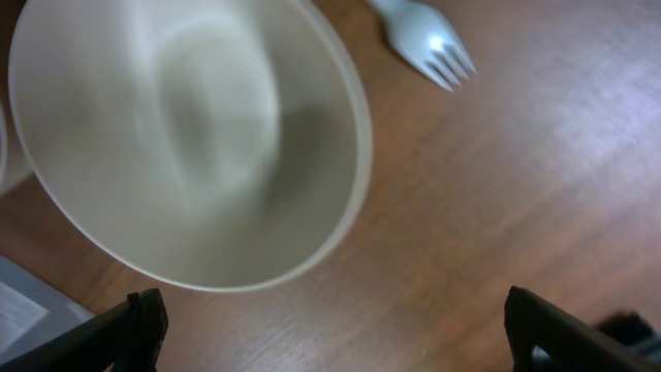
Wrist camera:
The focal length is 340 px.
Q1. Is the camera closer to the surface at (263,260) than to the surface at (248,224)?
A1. yes

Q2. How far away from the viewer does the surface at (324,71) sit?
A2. 0.199 metres

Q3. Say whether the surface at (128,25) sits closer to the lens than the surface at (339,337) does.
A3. yes

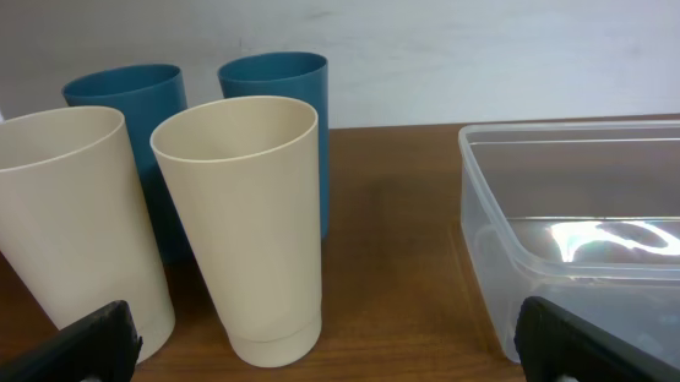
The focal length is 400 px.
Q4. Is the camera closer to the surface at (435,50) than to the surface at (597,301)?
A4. no

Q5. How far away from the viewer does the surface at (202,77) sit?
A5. 0.589 metres

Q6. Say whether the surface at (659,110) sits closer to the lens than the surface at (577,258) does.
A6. no

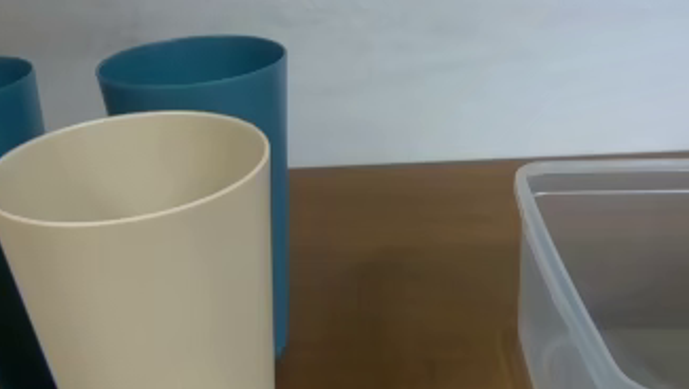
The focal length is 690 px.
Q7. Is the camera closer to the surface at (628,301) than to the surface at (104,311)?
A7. no

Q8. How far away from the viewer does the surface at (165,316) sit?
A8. 0.191 metres

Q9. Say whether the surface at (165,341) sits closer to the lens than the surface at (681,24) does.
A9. yes

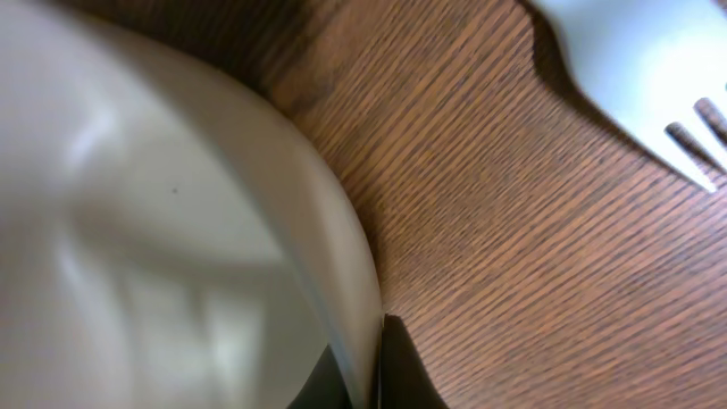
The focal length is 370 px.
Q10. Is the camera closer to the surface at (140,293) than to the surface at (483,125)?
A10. no

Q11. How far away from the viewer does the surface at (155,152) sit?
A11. 0.133 metres

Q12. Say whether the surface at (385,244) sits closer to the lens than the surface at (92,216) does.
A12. yes

